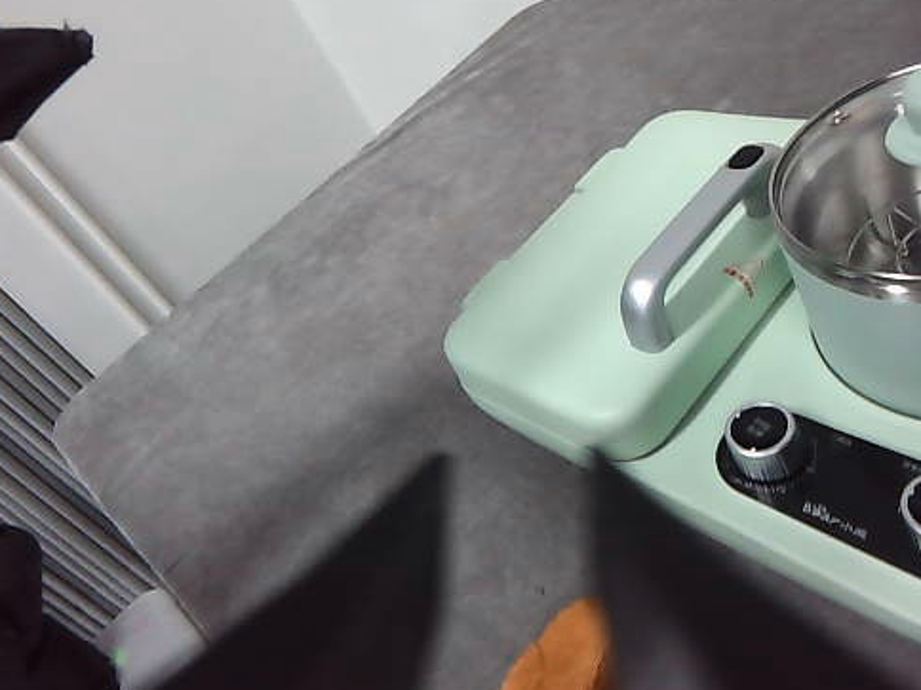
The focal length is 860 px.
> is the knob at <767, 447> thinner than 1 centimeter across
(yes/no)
no
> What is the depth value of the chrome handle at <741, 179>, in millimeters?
The range from the camera to the chrome handle at <741, 179> is 458 millimeters.
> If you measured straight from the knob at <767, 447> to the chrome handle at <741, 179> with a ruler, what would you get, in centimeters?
The distance of the knob at <767, 447> from the chrome handle at <741, 179> is about 14.5 centimeters.
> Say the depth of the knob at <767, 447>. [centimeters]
The knob at <767, 447> appears at a camera distance of 39.3 centimeters.
